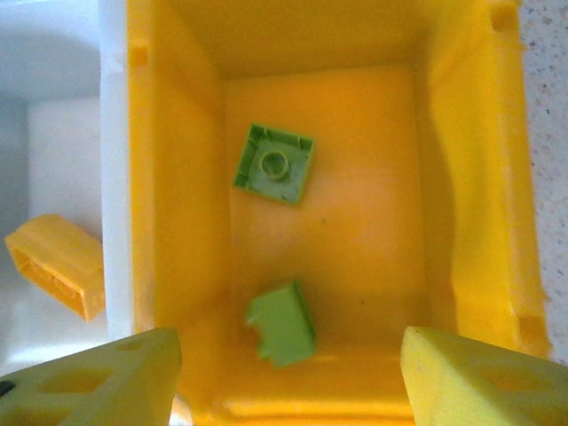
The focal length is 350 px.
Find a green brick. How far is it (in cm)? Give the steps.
Pixel: (280, 323)
Edge pixels: (267, 292), (294, 362)
Apparent size = √((294 − 267)² + (362 − 292)²) = 75 px
Physical size ≈ 3.1 cm
Depth = focal length × physical size / apparent size = 350 × 3.1 / 75 = 14.5 cm
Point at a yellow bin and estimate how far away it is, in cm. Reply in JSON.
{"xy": [479, 177], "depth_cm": 11.1}
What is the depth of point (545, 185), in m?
0.168
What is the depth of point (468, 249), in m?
0.123
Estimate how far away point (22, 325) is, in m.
0.198
